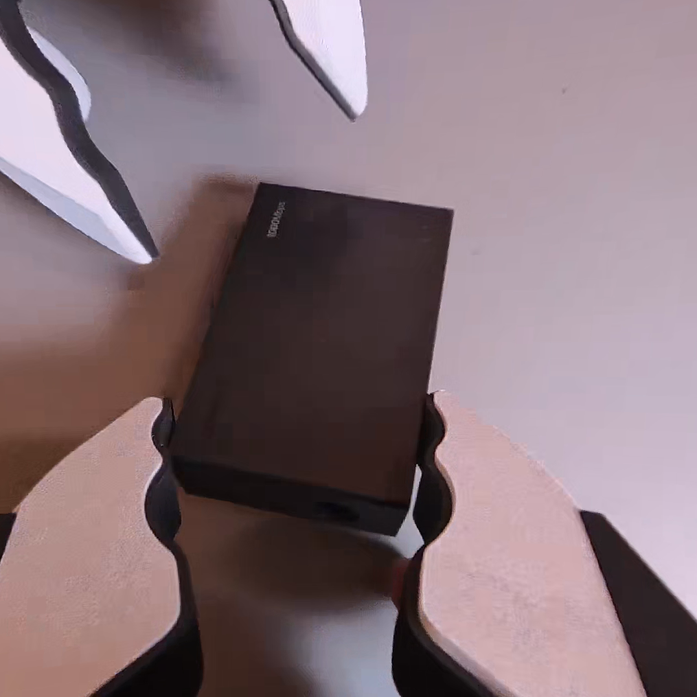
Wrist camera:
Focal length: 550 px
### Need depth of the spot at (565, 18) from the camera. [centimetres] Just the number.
19.9

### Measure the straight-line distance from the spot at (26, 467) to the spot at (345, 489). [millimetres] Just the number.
107

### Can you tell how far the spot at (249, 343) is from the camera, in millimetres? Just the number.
128

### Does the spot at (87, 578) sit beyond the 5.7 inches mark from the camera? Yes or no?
No

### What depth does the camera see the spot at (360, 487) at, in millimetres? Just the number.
112

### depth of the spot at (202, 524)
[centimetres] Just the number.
15.0

